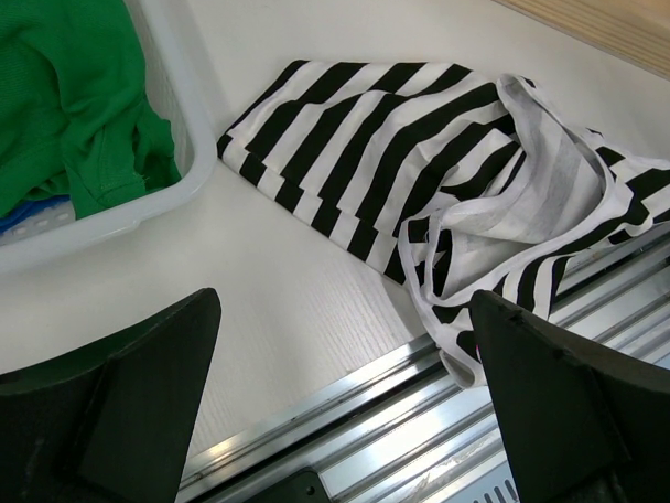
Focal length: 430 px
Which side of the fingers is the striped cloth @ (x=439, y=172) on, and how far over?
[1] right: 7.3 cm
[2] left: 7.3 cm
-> [1]
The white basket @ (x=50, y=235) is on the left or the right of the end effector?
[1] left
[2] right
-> [1]
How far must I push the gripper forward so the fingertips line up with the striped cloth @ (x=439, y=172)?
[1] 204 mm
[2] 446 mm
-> [1]
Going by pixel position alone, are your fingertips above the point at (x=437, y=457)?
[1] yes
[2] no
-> [1]
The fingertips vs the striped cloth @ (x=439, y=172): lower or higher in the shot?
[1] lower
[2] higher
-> [1]
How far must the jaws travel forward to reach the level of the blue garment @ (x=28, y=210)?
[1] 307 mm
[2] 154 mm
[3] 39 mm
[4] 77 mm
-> [2]
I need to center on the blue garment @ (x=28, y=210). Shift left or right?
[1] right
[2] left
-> [2]
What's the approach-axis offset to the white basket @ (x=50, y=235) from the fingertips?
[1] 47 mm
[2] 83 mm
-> [2]
